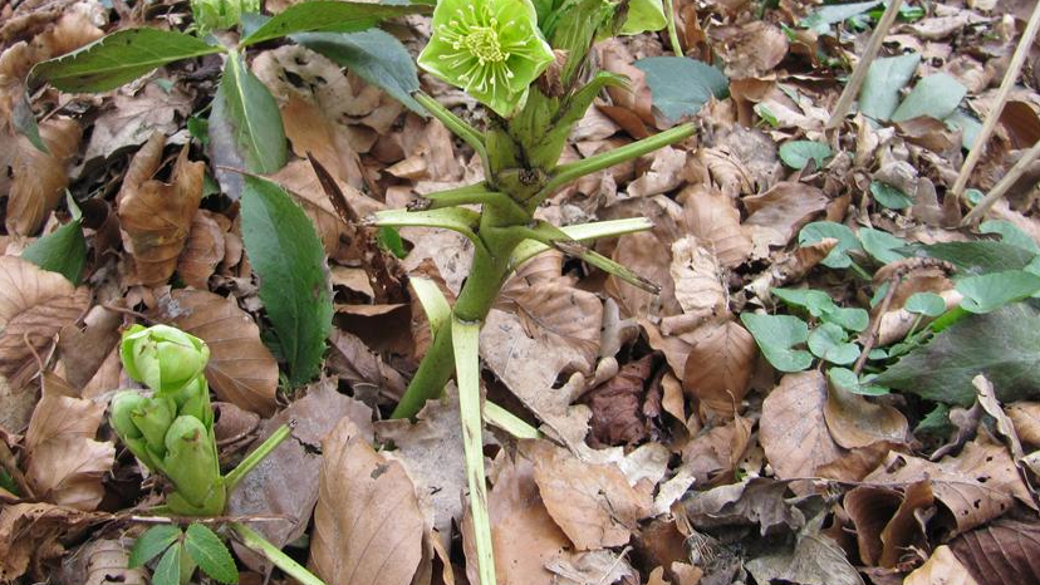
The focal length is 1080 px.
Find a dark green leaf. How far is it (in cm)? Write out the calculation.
Position in the image: (288, 275)
Edge pixels: (261, 178), (313, 375)
Size in pixels = √((313 − 261)² + (375 − 178)²) = 204 px
Real size ≈ 10.8 cm
Distance from the camera = focal length × real size / size in pixels = 1080 × 10.8 / 204 = 57.2 cm
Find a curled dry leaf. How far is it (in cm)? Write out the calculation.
Position in the image: (157, 210)
Edge pixels: (148, 284), (162, 134)
Size in pixels = √((162 − 148)² + (284 − 134)²) = 151 px
Real size ≈ 8.7 cm
Distance from the camera = focal length × real size / size in pixels = 1080 × 8.7 / 151 = 62.2 cm
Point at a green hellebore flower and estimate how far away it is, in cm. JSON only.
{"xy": [485, 44], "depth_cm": 42.6}
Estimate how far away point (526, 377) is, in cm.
60.3
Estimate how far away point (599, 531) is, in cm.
53.7
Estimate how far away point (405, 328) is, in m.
0.626
